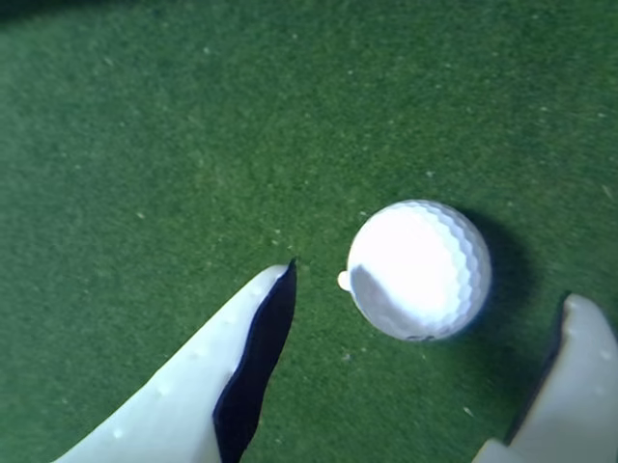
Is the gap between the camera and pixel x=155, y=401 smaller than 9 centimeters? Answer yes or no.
Yes.
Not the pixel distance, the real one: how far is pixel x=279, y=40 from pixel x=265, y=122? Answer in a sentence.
As the crow flies, pixel x=279, y=40 to pixel x=265, y=122 is 27 millimeters.
